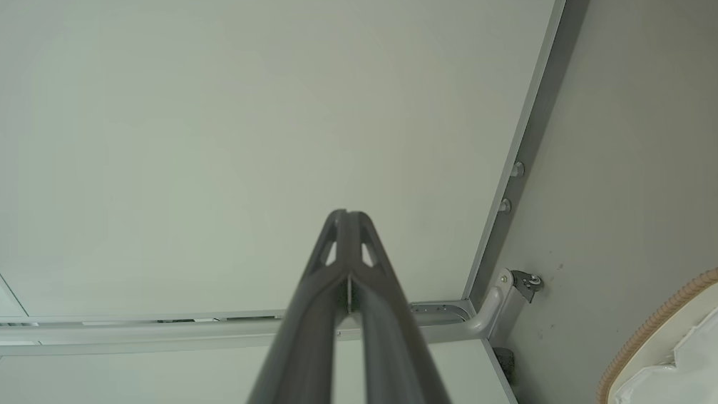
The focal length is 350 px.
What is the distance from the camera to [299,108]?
633 mm

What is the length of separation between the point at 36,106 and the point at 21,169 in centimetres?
14.2

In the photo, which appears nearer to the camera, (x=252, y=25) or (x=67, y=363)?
(x=252, y=25)

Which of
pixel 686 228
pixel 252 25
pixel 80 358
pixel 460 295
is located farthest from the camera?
pixel 460 295

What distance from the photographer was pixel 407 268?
892 mm

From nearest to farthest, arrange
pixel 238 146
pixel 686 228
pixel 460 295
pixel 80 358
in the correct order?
pixel 686 228 → pixel 238 146 → pixel 80 358 → pixel 460 295

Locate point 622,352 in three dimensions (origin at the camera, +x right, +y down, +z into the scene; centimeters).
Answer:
(29.4, 16.7, 40.3)

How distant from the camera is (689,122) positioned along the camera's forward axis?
1.517 feet

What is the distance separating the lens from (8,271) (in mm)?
721

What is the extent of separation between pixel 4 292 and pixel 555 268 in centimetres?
122.5

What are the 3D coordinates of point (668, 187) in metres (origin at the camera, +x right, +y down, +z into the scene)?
(0.427, -0.020, 0.495)

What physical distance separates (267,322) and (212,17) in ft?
2.22

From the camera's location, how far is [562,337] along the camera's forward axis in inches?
28.05

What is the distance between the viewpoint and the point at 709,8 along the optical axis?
42.5cm

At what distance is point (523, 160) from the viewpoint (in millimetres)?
824

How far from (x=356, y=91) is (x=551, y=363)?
0.68 meters

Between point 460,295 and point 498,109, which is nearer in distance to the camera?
point 498,109

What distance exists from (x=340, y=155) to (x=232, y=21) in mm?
304

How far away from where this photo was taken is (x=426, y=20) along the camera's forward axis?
0.58m

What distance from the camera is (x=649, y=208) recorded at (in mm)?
524

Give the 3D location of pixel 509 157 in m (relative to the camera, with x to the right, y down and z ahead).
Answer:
(0.314, -0.094, 0.749)

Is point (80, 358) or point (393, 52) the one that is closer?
point (393, 52)

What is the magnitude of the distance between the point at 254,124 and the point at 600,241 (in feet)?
2.10
